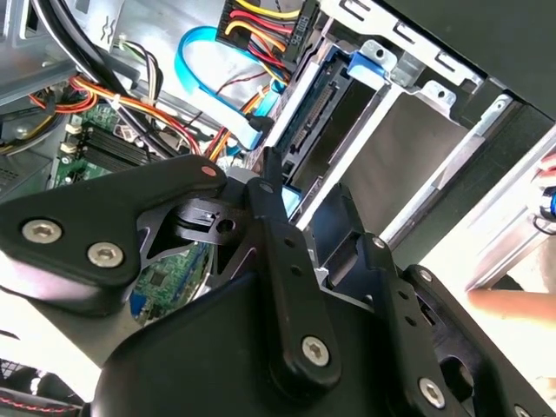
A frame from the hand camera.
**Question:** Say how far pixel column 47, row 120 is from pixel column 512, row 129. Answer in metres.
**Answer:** 0.346m.

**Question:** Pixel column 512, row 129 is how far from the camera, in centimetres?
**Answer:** 15.2cm.

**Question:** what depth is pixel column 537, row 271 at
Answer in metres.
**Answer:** 0.455m.

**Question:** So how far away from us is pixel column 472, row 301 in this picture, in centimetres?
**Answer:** 43.6cm.

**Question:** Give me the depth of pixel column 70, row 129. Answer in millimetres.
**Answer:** 293mm.

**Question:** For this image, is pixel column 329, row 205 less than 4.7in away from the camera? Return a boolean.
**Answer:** False

